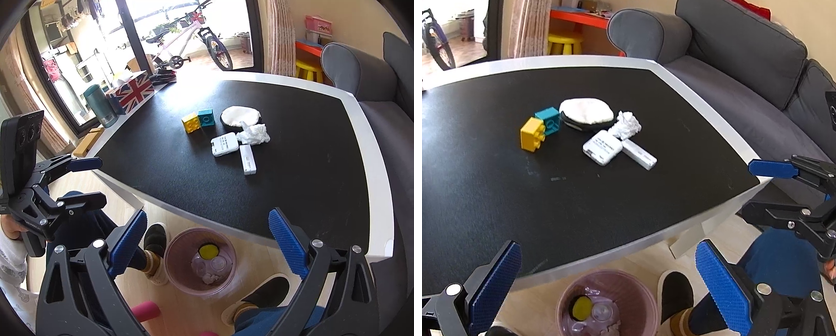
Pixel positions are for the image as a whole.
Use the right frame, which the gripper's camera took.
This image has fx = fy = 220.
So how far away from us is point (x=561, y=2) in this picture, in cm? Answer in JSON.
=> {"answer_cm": 121.3}
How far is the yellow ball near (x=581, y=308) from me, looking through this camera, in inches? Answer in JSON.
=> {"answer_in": 18.7}
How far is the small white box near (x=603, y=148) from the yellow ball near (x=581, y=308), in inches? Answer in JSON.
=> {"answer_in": 17.6}
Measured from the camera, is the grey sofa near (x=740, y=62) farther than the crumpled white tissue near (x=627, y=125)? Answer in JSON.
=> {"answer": true}
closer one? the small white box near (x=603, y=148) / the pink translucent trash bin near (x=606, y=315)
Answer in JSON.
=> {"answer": "small white box"}
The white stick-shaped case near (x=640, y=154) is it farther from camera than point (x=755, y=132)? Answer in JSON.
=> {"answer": false}
